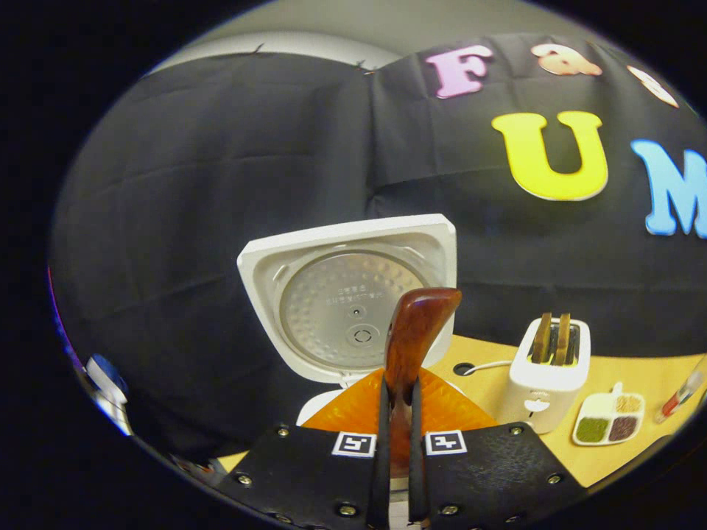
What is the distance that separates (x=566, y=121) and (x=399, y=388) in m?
0.827

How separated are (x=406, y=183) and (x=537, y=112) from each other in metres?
0.584

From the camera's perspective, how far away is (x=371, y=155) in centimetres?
99.5

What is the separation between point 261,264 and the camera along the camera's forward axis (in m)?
0.285

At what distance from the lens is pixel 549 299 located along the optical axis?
525 millimetres

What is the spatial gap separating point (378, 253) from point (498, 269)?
1.843 feet

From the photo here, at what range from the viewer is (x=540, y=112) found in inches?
15.52

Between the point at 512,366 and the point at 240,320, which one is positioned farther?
the point at 240,320

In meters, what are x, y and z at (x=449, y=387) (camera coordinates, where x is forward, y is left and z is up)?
(0.099, -0.046, -0.072)

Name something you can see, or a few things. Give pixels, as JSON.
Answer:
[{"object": "yellow tabletop", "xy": [655, 375]}]

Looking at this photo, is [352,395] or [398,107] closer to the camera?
[352,395]

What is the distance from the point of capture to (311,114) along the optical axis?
845 mm

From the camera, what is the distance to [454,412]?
77 mm

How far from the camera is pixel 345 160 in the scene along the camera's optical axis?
3.164 feet

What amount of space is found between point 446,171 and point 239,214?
726mm

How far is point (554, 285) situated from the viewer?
50.9cm

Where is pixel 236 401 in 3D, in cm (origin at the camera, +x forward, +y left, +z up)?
(70.5, 49.6, -59.1)

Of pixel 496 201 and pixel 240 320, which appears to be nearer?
pixel 496 201
